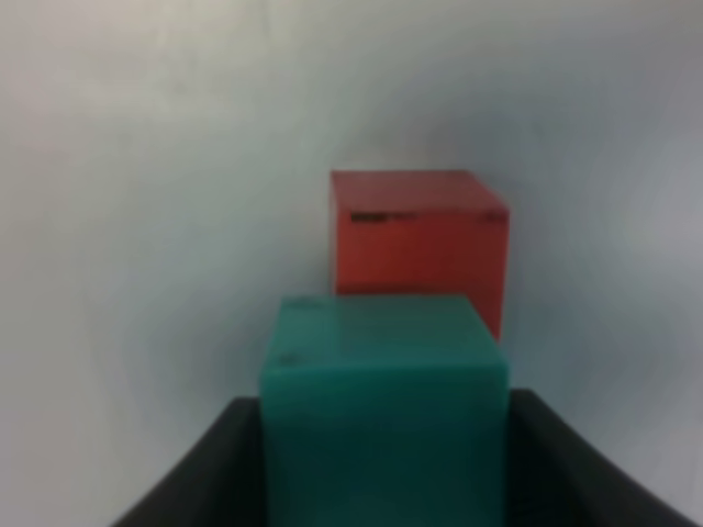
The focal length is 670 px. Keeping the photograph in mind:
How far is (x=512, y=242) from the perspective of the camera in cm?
19.9

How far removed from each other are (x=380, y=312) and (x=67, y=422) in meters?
0.12

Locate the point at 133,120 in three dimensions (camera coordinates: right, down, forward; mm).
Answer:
(-57, -37, 174)

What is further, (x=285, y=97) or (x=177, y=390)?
(x=177, y=390)

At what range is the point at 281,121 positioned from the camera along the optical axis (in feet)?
0.59

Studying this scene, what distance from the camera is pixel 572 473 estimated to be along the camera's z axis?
0.09 meters

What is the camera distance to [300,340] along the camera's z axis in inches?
4.42

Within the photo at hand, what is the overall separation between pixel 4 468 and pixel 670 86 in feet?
0.73

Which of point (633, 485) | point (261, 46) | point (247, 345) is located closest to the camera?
point (633, 485)

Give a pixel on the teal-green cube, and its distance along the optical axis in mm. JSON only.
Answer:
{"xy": [385, 407], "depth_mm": 103}

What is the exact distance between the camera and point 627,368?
0.22m

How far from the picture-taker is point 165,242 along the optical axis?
186 mm

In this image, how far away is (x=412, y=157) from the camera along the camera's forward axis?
0.19 metres

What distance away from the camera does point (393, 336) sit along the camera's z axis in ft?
0.37

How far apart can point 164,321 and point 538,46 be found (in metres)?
0.13

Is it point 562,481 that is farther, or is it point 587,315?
point 587,315

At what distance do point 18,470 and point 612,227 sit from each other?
19.2cm

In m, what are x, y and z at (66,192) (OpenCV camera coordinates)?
(-0.076, -0.019, 0.178)
